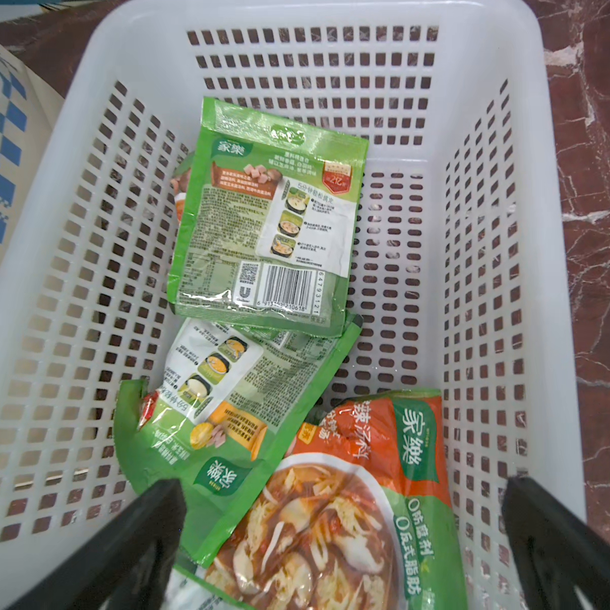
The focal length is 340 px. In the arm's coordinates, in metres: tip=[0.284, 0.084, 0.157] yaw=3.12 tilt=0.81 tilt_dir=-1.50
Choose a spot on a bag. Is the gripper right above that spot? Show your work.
Bag: pixel (344, 537)
Going straight down, the gripper lands at: (360, 465)
Gap right in the image ≈ -0.007 m
Gap up in the image ≈ -0.030 m
Image right, in the arm's axes = (cos(yaw), sin(yaw)) = (cos(3.12), sin(3.12)) = (-1.000, 0.022)
Image up, in the arm's axes = (-sin(yaw), cos(yaw)) = (-0.022, -1.000)
Move = gap right * image right + gap up * image up = -0.007 * (-1.000, 0.022) + (-0.030) * (-0.022, -1.000) = (0.008, 0.030) m
New position = tip + move = (0.284, 0.084) + (0.008, 0.030) = (0.292, 0.114) m
Distance to move = sqrt(0.008^2 + 0.030^2) = 0.031 m
Lined up (within 0.02 m)? 0.031 >= 0.02, so no
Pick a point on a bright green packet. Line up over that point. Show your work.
Bright green packet: pixel (259, 270)
Going straight down, the gripper lands at: (360, 465)
Gap right in the image ≈ -0.072 m
Gap up in the image ≈ 0.116 m
Image right, in the arm's axes = (cos(yaw), sin(yaw)) = (cos(3.12), sin(3.12)) = (-1.000, 0.022)
Image up, in the arm's axes = (-sin(yaw), cos(yaw)) = (-0.022, -1.000)
Move = gap right * image right + gap up * image up = -0.072 * (-1.000, 0.022) + 0.116 * (-0.022, -1.000) = (0.069, -0.118) m
New position = tip + move = (0.284, 0.084) + (0.069, -0.118) = (0.353, -0.034) m
Distance to move = sqrt(0.069^2 + (-0.118)^2) = 0.137 m
Lined up to begin with (within 0.02 m)? 0.137 >= 0.02, so no
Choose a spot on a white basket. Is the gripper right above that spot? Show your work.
White basket: pixel (425, 77)
Going straight down, the gripper lands at: (360, 465)
Gap right in the image ≈ 0.048 m
Gap up in the image ≈ 0.226 m
Image right, in the arm's axes = (cos(yaw), sin(yaw)) = (cos(3.12), sin(3.12)) = (-1.000, 0.022)
Image up, in the arm's axes = (-sin(yaw), cos(yaw)) = (-0.022, -1.000)
Move = gap right * image right + gap up * image up = 0.048 * (-1.000, 0.022) + 0.226 * (-0.022, -1.000) = (-0.053, -0.225) m
New position = tip + move = (0.284, 0.084) + (-0.053, -0.225) = (0.231, -0.141) m
Distance to move = sqrt((-0.053)^2 + (-0.225)^2) = 0.231 m
Lined up (within 0.02 m)? 0.231 >= 0.02, so no
